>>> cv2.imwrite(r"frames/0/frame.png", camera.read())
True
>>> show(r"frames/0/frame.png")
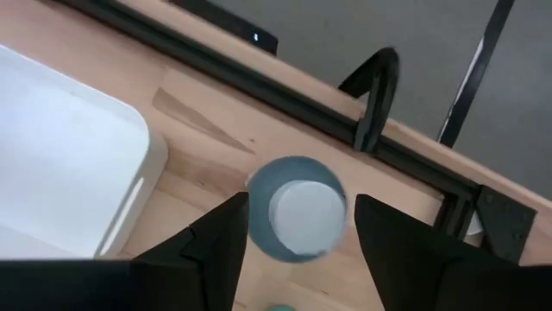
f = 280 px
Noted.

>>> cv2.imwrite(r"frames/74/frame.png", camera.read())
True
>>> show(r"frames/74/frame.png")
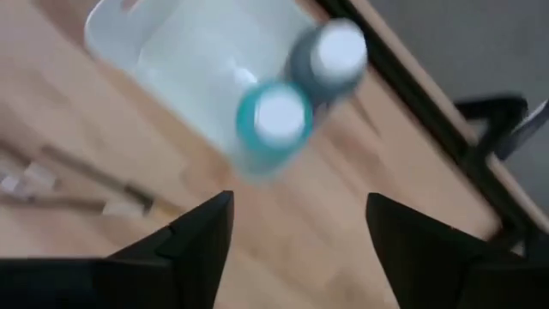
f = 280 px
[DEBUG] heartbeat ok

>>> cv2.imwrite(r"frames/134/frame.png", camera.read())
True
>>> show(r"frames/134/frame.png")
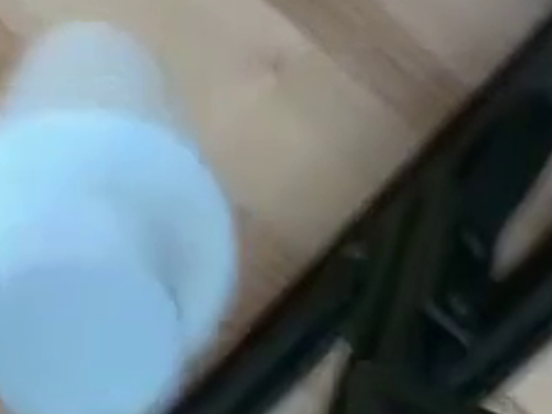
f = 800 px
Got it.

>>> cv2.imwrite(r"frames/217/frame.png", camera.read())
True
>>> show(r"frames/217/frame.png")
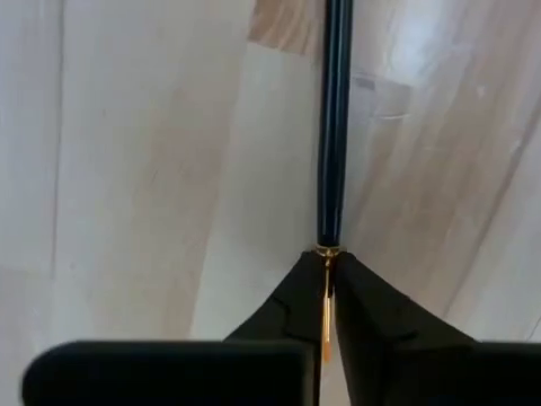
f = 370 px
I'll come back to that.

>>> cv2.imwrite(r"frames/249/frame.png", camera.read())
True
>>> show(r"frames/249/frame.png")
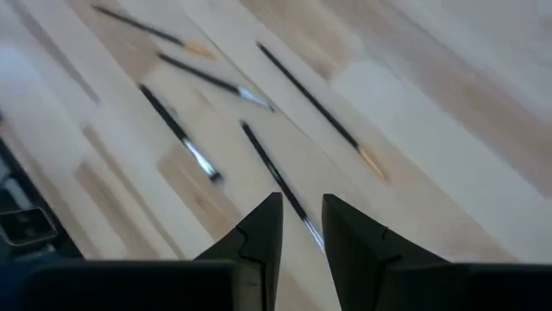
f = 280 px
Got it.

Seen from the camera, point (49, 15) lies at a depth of 13.2 in.
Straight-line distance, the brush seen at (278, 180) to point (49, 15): 13.5 in.
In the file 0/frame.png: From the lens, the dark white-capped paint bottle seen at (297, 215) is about 4.5 in away.
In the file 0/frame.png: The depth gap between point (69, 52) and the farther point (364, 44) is 36.0 in.
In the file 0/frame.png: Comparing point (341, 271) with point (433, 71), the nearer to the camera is point (341, 271).
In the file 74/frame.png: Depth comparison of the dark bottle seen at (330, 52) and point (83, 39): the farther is point (83, 39).
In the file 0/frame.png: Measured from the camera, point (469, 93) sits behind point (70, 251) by 38.0 in.
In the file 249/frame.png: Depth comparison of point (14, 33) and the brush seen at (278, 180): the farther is point (14, 33).
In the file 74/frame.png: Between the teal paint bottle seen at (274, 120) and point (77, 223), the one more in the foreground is the teal paint bottle seen at (274, 120).
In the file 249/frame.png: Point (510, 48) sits 7.9 in from the camera.
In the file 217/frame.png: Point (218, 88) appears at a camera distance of 3.4 in.
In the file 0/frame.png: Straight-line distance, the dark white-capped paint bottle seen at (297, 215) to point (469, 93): 55.2 in.
